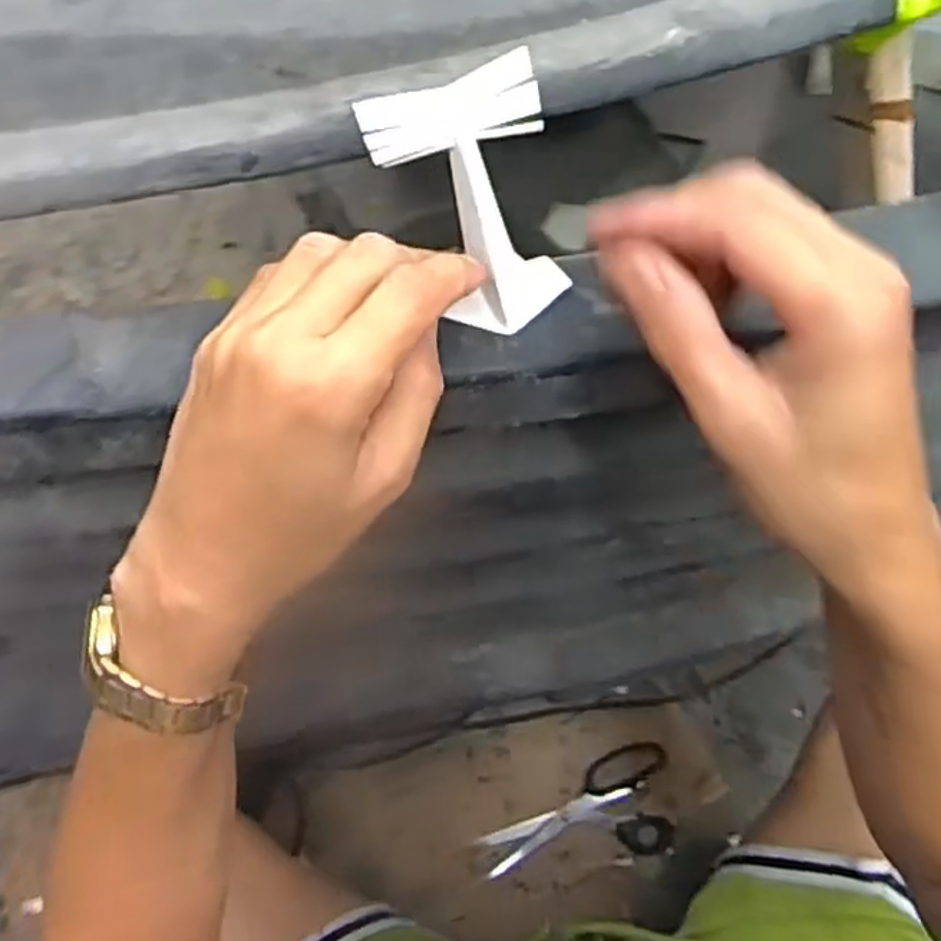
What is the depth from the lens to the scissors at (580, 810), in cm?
93.2
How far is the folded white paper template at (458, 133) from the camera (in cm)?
29.5
